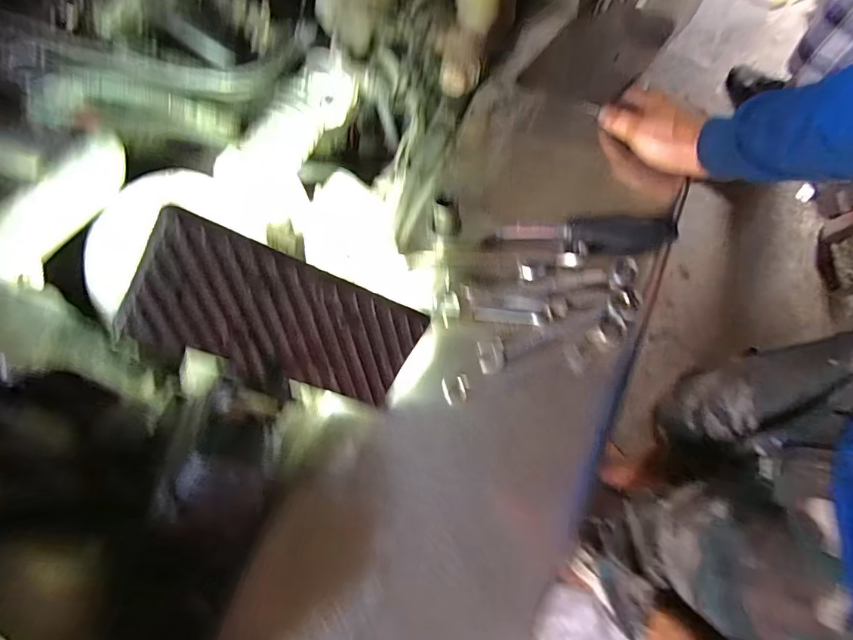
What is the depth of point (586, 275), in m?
0.463
